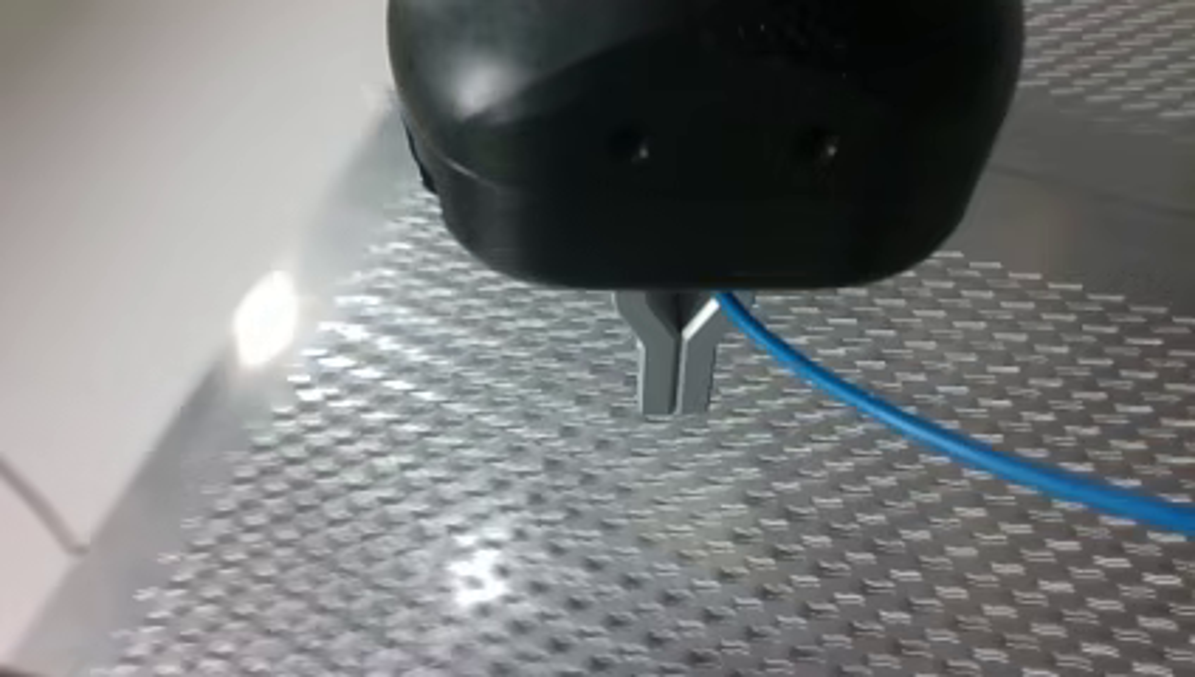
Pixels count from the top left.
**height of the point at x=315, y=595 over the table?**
Approximately 0.0 cm.

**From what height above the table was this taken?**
Approximately 39.5 cm.

